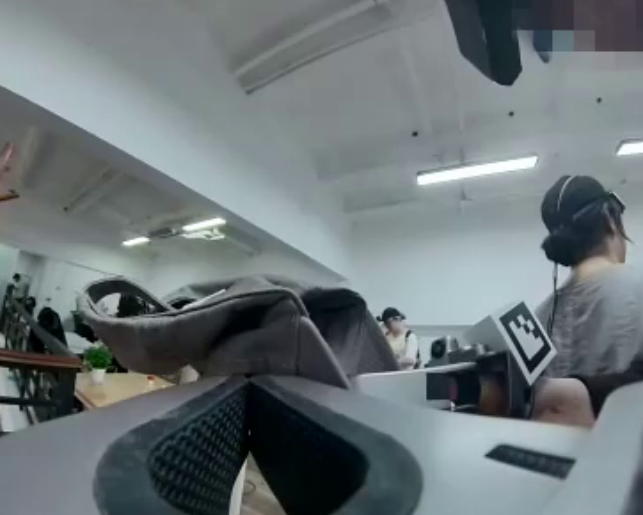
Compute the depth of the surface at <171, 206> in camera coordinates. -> 358 centimeters
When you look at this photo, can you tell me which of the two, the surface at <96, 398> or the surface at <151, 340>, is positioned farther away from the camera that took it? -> the surface at <96, 398>
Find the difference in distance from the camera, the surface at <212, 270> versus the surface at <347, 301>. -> 392 centimeters
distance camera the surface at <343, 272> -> 409 centimeters
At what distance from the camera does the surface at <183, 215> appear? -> 366 centimeters
